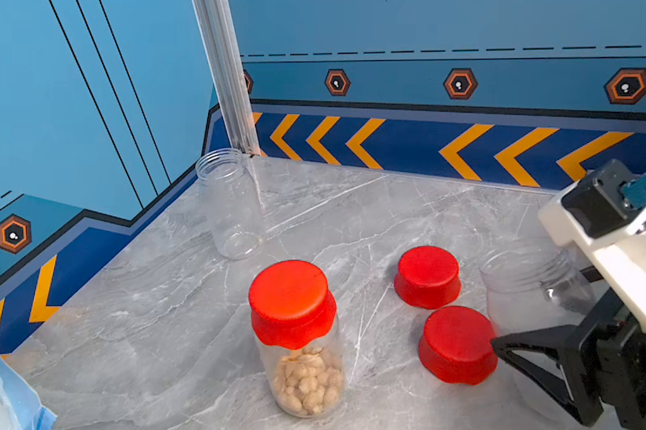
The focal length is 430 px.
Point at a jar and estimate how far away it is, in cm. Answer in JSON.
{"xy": [293, 304], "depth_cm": 32.7}
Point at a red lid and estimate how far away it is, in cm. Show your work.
Pixel: (457, 354)
Endpoints: (455, 382), (461, 307)
Apparent size = √((461 − 455)² + (382 − 307)²) = 75 px
True size ≈ 7.0 cm
Distance from the camera = focal length × true size / apparent size = 430 × 7.0 / 75 = 40.1 cm
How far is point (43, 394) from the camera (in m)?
0.483
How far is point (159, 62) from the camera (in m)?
0.685
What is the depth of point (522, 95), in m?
0.593
